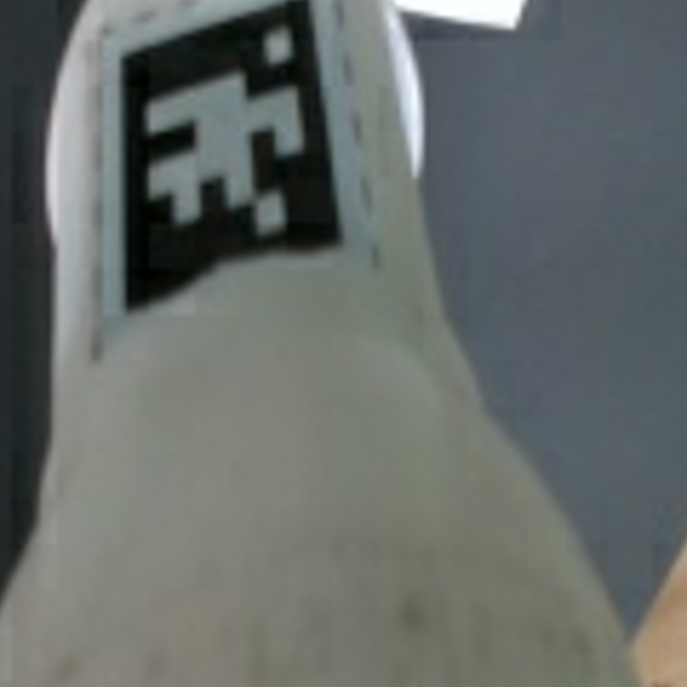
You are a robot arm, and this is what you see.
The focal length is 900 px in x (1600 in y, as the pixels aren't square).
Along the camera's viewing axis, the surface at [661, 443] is 0.369 m out.
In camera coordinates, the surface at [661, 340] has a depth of 0.342 m.
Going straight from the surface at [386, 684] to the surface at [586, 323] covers 0.282 m.
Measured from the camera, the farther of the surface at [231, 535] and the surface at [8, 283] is the surface at [8, 283].
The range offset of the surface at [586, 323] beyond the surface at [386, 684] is 0.269 m.
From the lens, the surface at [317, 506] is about 0.068 m away.
